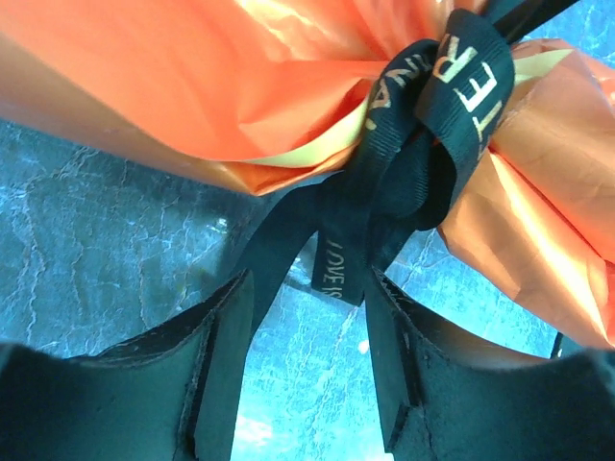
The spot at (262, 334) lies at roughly 19 cm from the camera.
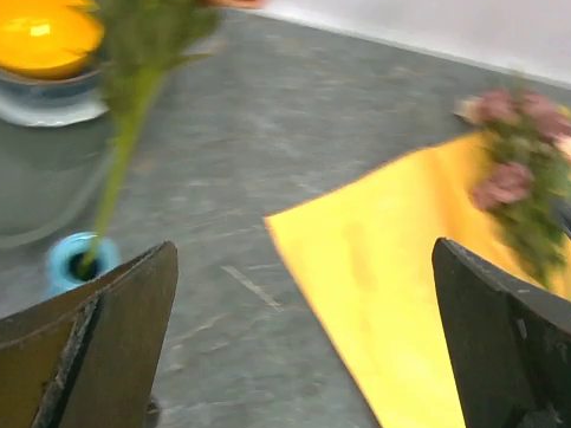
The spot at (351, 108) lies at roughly 60 cm from the camera.
